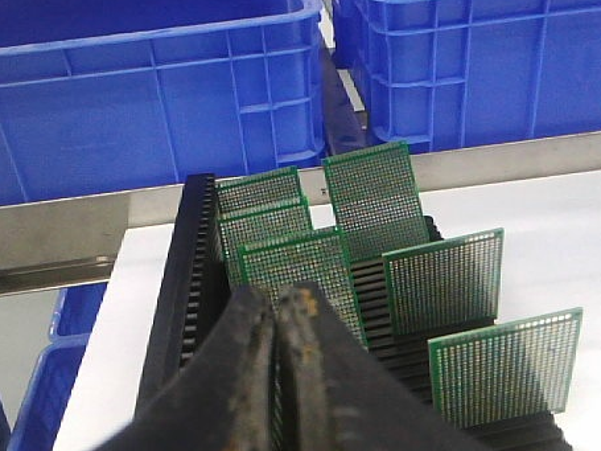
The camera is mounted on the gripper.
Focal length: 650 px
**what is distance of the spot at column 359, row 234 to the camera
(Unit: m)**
The depth is 0.45 metres.

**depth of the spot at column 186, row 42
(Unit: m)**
0.52 metres from the camera.

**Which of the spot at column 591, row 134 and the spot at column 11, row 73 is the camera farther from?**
The spot at column 591, row 134.

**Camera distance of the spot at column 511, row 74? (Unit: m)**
About 0.57 metres.

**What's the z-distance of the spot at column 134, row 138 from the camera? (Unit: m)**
About 0.57 metres from the camera.

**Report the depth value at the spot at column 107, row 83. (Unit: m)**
Roughly 0.53 metres.

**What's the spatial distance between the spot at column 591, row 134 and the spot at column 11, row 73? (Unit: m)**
Somewhere around 0.51 metres.

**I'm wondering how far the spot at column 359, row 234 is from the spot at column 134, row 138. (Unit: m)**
I'd say 0.24 metres.

